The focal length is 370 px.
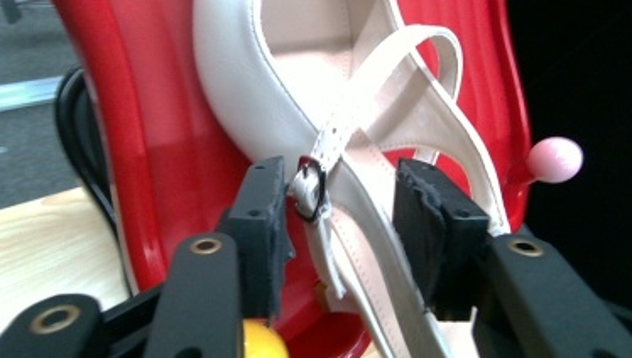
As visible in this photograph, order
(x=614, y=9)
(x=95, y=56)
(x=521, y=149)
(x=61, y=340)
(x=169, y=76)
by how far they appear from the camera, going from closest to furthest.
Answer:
(x=61, y=340) → (x=95, y=56) → (x=169, y=76) → (x=521, y=149) → (x=614, y=9)

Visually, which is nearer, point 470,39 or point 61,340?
point 61,340

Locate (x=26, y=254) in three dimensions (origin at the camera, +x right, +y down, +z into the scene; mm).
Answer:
(-323, 84, 391)

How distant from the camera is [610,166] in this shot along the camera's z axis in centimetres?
100.5

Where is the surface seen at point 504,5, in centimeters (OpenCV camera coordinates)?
(13.3, -12.2, 26.2)

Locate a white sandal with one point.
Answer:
(284,88)

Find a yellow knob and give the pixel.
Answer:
(262, 355)

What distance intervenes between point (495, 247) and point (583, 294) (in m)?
0.02

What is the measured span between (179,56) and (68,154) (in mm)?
184

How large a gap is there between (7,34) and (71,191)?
113.5 centimetres

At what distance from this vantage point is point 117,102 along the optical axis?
126 millimetres

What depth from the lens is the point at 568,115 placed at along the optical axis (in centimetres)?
105.4

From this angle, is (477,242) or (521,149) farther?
(521,149)

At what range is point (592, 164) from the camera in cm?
104.3

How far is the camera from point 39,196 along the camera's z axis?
99.7cm

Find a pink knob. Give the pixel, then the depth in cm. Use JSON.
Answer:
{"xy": [555, 159], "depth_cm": 25.4}

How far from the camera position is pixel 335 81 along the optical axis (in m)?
0.19

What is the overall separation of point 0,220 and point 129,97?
1.313 feet

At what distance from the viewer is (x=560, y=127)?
1083 millimetres

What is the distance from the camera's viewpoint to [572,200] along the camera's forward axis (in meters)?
1.12
